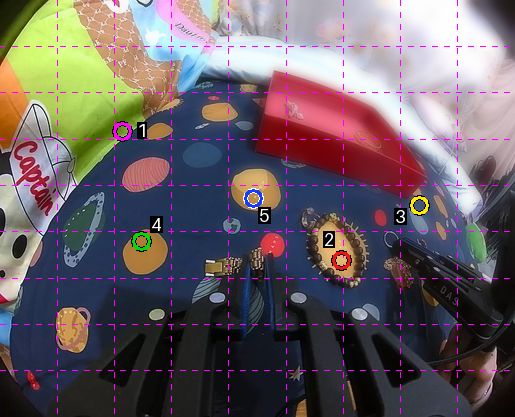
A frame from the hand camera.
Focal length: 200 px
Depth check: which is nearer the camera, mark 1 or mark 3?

mark 1

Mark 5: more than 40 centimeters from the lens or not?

no

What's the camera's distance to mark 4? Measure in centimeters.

roughly 13 centimeters

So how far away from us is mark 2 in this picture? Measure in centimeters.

roughly 16 centimeters

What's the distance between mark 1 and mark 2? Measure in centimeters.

roughly 29 centimeters

